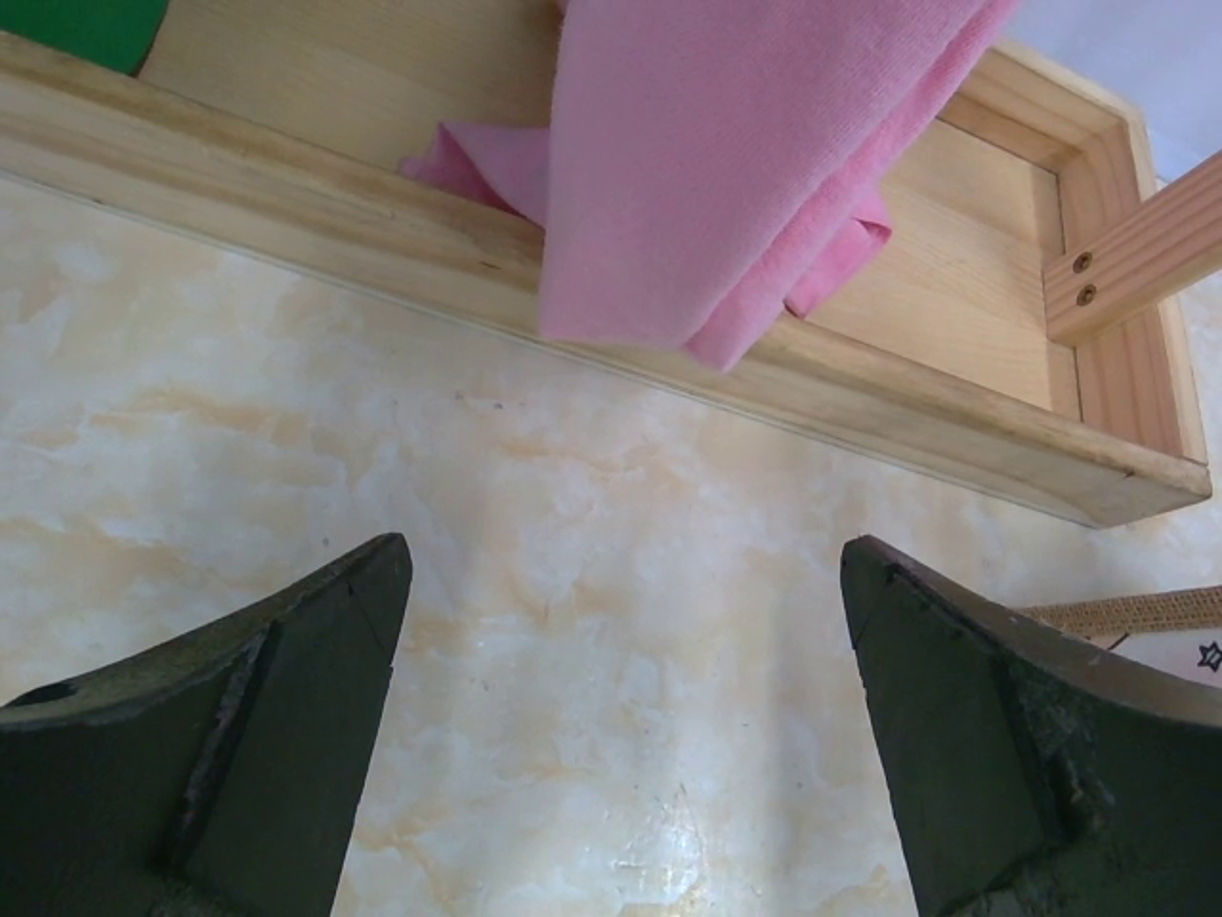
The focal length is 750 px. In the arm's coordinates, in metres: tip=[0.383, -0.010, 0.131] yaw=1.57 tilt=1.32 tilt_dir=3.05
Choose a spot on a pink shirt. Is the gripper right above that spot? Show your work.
Pink shirt: at (762, 172)
Going straight down, the gripper lands at: (517, 652)
Error right in the picture ≈ 0.008 m
Error up in the picture ≈ 0.055 m
Picture right, in the arm's axes = (cos(yaw), sin(yaw)) = (cos(1.57), sin(1.57)) = (0.001, 1.000)
Picture up, in the arm's axes = (-sin(yaw), cos(yaw)) = (-1.000, 0.001)
Move = error right × picture right + error up × picture up = 0.008 × (0.001, 1.000) + 0.055 × (-1.000, 0.001) = (-0.055, 0.008) m
Target = tip + move = (0.383, -0.010) + (-0.055, 0.008) = (0.328, -0.002) m
Distance to move = √((-0.055)² + 0.008²) = 0.056 m
Lined up (within 0.02 m)? 0.056 ≥ 0.02, so no
